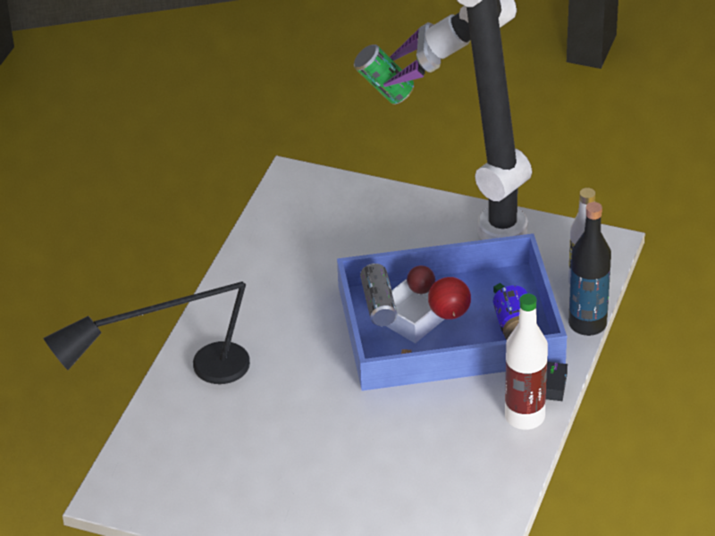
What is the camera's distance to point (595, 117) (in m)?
6.488

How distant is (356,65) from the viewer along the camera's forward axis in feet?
15.437

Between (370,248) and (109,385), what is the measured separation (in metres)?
1.277

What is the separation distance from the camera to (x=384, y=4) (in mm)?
6915

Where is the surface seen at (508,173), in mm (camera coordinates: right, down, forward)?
(300, -188, 4591)

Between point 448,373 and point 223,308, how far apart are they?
0.490m

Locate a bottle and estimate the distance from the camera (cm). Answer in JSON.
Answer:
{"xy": [525, 369], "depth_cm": 422.0}

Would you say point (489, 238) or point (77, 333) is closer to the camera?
point (77, 333)

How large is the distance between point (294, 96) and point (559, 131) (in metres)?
0.772

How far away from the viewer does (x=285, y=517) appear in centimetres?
418.3

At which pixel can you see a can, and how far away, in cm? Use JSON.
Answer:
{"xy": [382, 73], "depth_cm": 469.6}

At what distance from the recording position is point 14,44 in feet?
22.378

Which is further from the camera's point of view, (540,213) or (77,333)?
(540,213)

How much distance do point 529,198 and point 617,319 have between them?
0.517 m

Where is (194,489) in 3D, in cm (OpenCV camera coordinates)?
(-30.1, 40.9, 423.9)

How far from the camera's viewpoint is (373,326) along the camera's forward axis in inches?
178.75

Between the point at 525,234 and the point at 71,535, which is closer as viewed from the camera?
the point at 525,234

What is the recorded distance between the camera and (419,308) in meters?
4.570

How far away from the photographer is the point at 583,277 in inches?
173.53
